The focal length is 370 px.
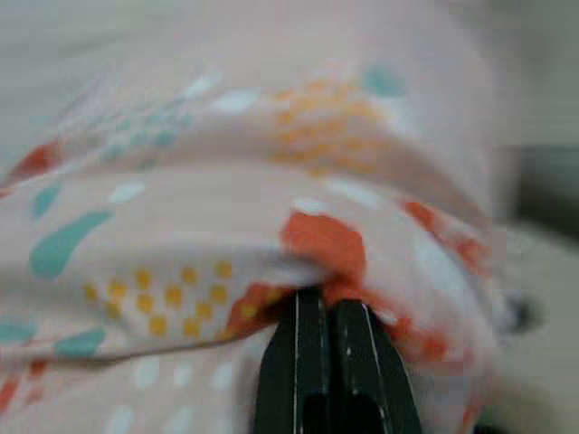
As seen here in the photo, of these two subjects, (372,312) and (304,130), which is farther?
(304,130)

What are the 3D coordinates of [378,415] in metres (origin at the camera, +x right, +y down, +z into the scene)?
(0.015, 0.035, 0.065)

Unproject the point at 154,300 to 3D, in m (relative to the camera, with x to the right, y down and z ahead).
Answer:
(-0.033, 0.020, 0.087)

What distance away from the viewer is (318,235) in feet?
0.273

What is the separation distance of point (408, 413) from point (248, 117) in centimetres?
8.6

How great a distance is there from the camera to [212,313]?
85 mm

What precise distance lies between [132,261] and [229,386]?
1.45 inches

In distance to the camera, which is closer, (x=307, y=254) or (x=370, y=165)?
(x=307, y=254)

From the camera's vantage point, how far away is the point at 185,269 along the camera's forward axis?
8.6 cm

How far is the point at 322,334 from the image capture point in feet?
0.258

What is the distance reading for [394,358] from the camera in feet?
0.239

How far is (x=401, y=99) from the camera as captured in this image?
0.120 meters

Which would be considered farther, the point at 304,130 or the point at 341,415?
the point at 304,130

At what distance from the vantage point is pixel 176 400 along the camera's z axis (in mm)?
81

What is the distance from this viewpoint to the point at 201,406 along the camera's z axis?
0.079 meters

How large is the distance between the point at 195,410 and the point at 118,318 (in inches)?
1.11

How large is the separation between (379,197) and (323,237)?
0.030 m

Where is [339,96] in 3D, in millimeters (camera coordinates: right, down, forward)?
(15, -37, 114)

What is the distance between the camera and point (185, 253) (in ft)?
0.281

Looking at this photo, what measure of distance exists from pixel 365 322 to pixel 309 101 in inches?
2.69
